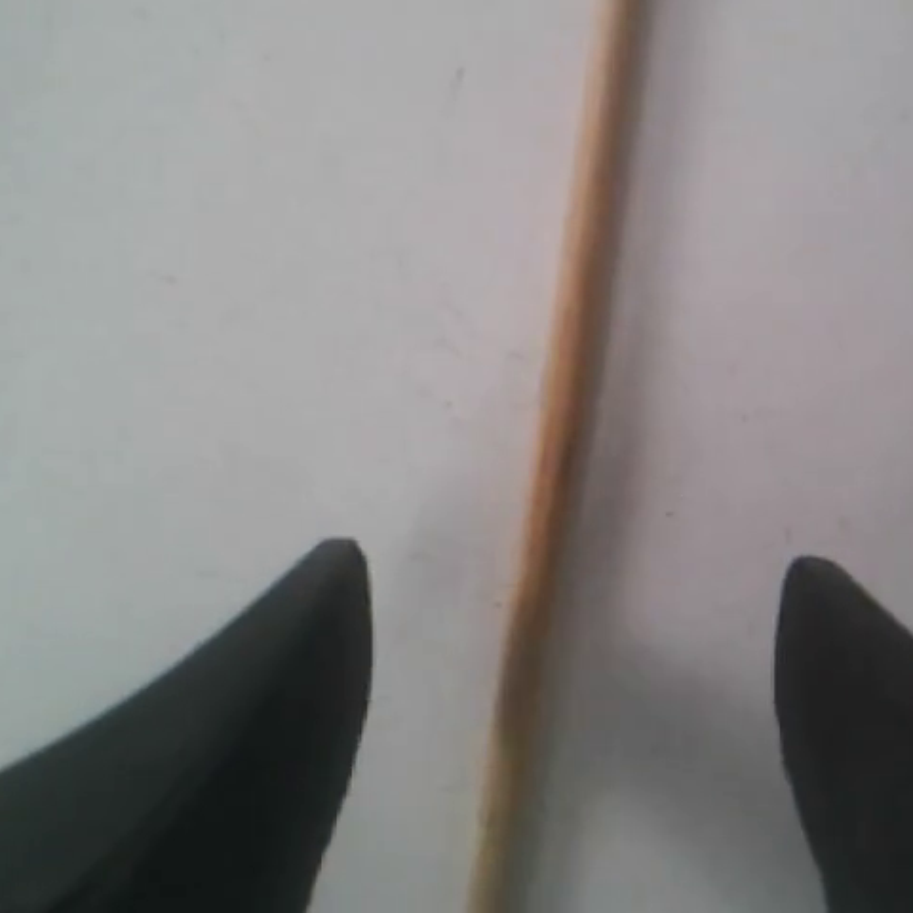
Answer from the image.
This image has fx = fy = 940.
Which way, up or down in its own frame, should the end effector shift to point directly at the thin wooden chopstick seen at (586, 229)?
Shift up.
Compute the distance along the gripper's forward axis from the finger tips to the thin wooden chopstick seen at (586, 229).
It's 1.8 inches.
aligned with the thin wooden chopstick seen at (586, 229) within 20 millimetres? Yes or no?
No
